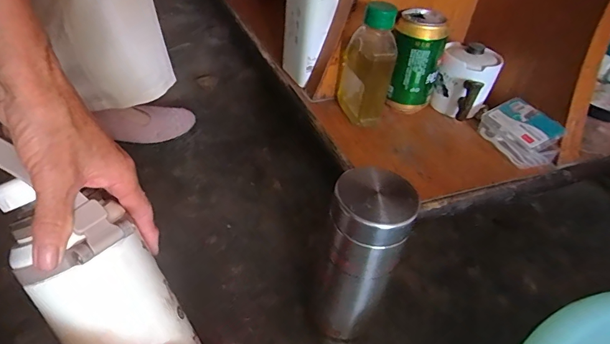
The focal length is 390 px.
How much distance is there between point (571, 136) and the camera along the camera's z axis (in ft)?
1.43

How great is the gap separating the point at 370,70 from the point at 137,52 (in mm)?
273

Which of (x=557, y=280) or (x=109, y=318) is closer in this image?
(x=109, y=318)

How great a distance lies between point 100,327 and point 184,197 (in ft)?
0.87

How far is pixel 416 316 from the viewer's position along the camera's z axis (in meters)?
0.44

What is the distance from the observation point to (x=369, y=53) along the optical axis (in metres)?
0.42

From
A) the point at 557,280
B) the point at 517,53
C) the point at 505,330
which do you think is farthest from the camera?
the point at 517,53

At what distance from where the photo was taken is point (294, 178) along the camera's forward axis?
1.906 ft

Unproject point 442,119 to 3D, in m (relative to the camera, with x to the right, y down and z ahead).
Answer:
(0.177, -0.067, 0.508)

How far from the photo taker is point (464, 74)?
1.559 ft

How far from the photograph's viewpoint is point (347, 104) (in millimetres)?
479

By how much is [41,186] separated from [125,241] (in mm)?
66

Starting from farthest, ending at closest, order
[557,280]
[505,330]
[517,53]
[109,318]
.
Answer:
[517,53] > [557,280] > [505,330] > [109,318]

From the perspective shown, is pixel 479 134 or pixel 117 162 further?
pixel 479 134

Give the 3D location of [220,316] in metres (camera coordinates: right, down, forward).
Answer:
(-0.088, 0.150, 0.407)

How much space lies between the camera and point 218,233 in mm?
481

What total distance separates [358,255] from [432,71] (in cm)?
28.3

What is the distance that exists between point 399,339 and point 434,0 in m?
0.38

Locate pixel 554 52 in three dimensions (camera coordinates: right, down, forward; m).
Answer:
(0.285, -0.137, 0.448)

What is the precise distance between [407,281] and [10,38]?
43.1cm

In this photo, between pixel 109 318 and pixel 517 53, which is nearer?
pixel 109 318

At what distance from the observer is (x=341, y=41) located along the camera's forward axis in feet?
1.58

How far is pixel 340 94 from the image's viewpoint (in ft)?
1.62
